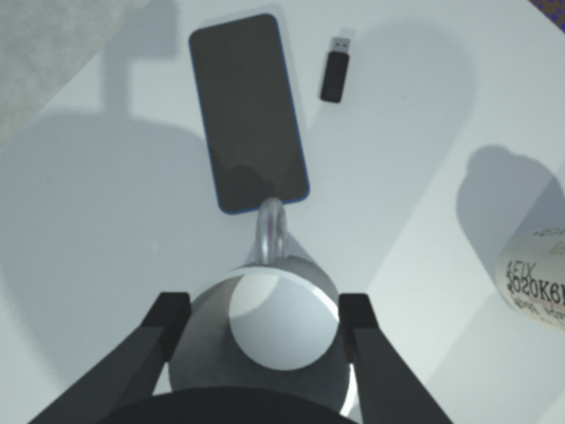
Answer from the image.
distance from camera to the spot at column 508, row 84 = 256 millimeters
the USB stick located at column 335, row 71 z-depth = 261 millimeters
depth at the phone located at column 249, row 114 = 267 millimeters
